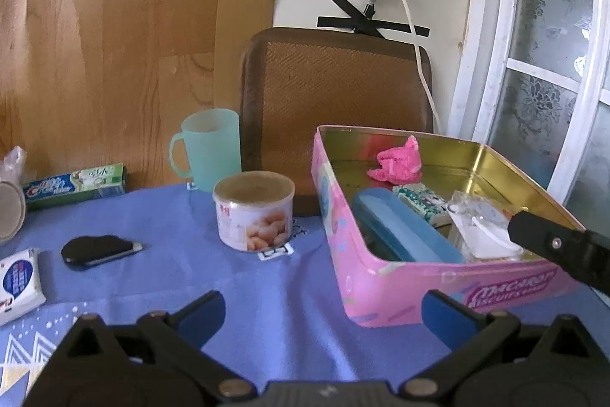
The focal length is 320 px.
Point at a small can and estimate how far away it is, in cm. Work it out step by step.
Location: (252, 201)
Edges: (216, 211), (292, 211)
Size in the image = 292 - 216 = 76 px
Real size: about 7.5 cm
Distance = focal length * real size / size in the image = 320 * 7.5 / 76 = 31.6 cm
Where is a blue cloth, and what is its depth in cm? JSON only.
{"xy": [288, 327], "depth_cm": 22.8}
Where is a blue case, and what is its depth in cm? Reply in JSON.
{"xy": [393, 224], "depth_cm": 29.7}
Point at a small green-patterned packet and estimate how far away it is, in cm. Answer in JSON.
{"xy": [426, 203], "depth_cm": 36.9}
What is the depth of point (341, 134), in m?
0.458
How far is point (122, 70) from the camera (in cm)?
35.3
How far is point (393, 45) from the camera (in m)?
0.484
